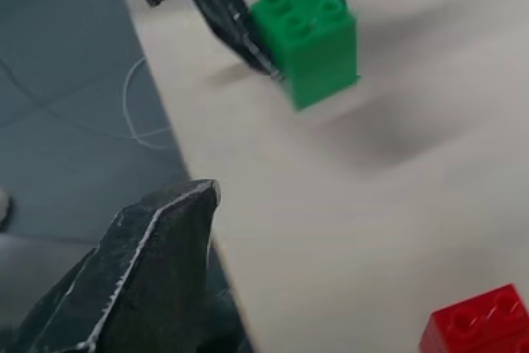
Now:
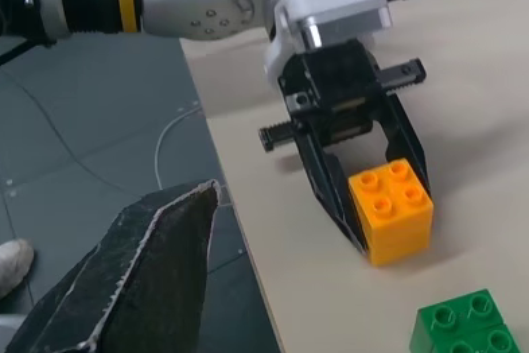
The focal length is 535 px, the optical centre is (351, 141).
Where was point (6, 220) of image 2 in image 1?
out of view
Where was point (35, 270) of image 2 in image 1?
[13, 215]
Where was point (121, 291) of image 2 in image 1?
on the gripper
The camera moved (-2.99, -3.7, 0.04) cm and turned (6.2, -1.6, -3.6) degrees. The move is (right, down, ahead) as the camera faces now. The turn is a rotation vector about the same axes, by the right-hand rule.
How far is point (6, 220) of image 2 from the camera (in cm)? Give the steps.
In image 1: out of view, so can't triangulate
Depth by eye ≈ 114.1 cm
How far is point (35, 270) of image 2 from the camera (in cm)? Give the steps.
In image 1: (13, 215)
Lens distortion: too large to triangulate
Depth by eye ≈ 106.0 cm
